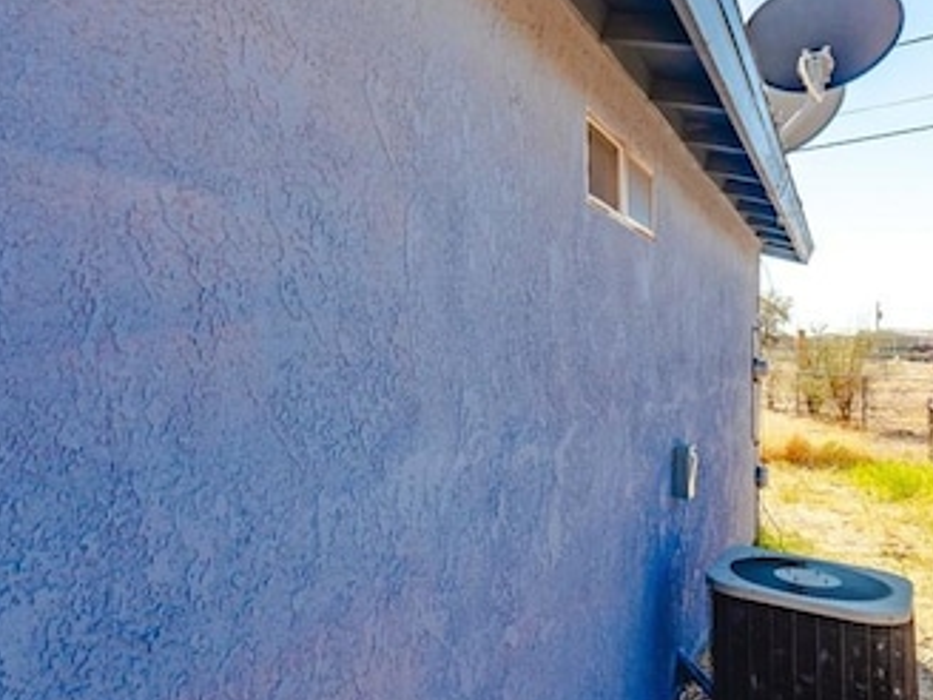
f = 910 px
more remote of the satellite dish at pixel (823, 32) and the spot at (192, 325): satellite dish at pixel (823, 32)
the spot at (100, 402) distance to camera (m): 1.46
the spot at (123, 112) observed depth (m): 1.48
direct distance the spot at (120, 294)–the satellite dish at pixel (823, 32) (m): 4.28
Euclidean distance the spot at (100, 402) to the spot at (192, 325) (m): 0.20
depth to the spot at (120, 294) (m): 1.48
